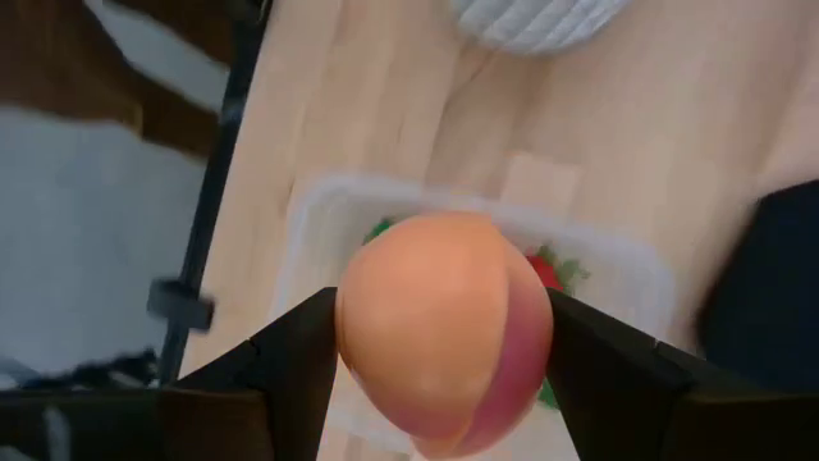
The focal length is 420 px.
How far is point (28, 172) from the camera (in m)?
1.168
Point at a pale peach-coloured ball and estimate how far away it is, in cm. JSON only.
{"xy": [442, 332], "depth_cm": 7.7}
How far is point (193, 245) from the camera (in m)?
0.326
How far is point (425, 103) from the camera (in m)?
0.276
